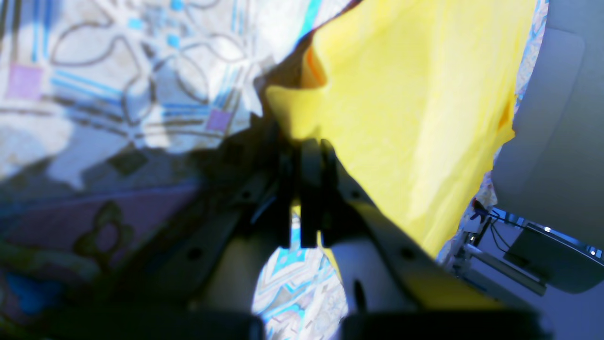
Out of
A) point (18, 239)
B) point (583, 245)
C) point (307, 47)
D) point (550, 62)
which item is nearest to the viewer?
point (18, 239)

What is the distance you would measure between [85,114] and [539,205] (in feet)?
3.76

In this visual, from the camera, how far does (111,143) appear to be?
70mm

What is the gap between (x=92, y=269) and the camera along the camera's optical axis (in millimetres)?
76

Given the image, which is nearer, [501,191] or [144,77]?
[144,77]

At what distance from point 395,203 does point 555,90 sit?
697 mm

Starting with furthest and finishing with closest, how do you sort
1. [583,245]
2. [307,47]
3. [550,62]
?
1. [583,245]
2. [550,62]
3. [307,47]

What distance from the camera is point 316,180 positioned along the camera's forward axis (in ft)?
0.30

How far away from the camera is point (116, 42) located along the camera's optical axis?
65 millimetres

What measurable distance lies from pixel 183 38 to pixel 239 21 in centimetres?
2.0

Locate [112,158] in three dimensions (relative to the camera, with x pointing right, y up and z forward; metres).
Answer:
(-0.055, 0.004, 0.072)

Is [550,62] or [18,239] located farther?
[550,62]

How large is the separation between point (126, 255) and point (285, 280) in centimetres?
9.7

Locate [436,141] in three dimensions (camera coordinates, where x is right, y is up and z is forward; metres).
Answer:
(0.129, 0.030, 0.254)

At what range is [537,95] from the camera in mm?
653

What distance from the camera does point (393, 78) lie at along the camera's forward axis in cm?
15.8

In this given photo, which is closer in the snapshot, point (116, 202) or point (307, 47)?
point (116, 202)

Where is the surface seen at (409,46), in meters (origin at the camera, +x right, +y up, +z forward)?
(0.063, 0.077, 0.157)

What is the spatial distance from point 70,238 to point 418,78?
7.94 inches

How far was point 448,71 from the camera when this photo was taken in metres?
0.21

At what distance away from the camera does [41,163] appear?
6.1 centimetres

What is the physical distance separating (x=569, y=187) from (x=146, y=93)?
105.6 centimetres

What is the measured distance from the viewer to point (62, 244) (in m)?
0.07
